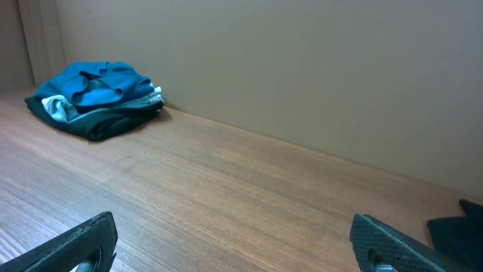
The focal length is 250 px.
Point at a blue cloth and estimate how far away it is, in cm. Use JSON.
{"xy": [98, 84], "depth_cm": 60.1}
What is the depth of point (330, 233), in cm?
36.3
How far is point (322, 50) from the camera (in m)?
0.536
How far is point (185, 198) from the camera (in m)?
0.396
